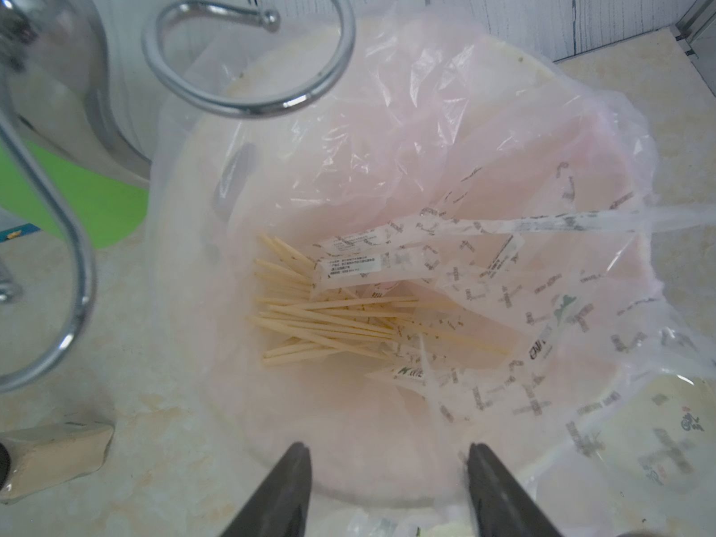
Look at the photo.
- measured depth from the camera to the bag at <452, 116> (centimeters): 16.6
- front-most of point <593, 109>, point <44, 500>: point <593, 109>
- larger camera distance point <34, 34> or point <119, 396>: point <119, 396>
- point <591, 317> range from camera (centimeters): 11.9
